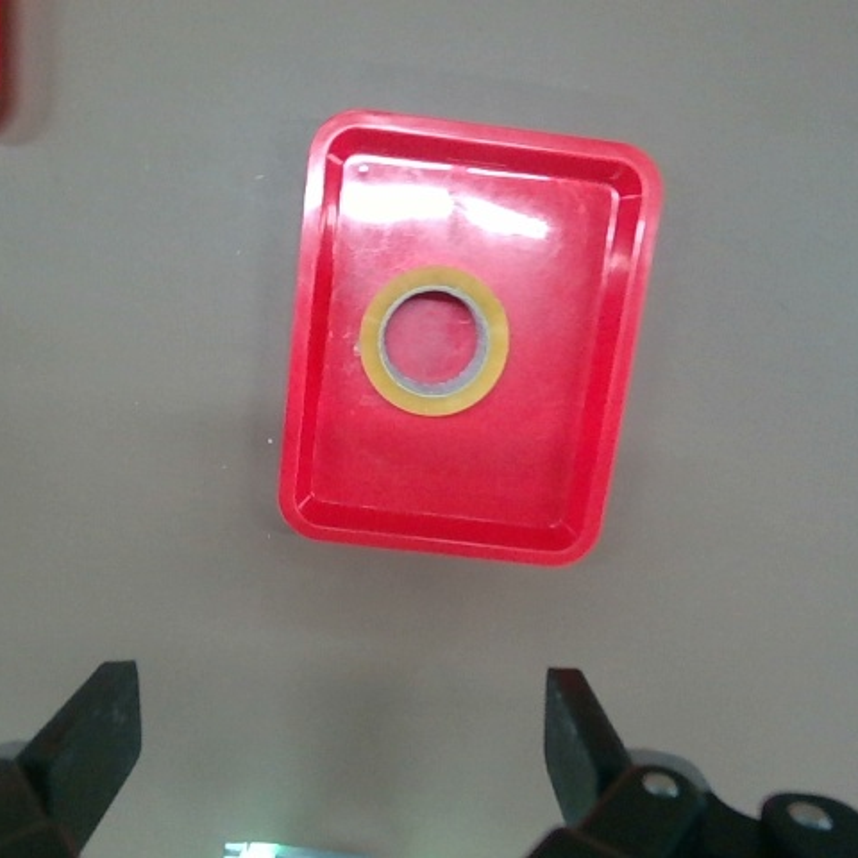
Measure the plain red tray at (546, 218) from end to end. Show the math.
True span ≈ 32.8 cm
Opposite edges: (442, 551), (491, 127)
Span in the image = √((491 − 442)² + (551 − 127)²) = 427 px
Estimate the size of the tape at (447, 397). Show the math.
True span ≈ 11.6 cm
Opposite edges: (434, 267), (434, 415)
Span in the image = 415 − 267 = 148 px
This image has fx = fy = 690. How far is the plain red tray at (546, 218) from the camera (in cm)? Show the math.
Depth = focal length × true span / span in the image = 690 × 32.8 / 427 = 53.0 cm
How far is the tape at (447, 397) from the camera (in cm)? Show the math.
Depth = focal length × true span / span in the image = 690 × 11.6 / 148 = 54.1 cm
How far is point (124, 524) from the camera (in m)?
0.594
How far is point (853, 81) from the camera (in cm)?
52.1
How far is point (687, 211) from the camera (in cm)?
54.1
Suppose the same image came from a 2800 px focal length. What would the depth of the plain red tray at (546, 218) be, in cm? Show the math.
Depth = focal length × true span / span in the image = 2800 × 32.8 / 427 = 215.1 cm
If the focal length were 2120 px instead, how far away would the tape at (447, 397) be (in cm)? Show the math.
Depth = focal length × true span / span in the image = 2120 × 11.6 / 148 = 166.2 cm
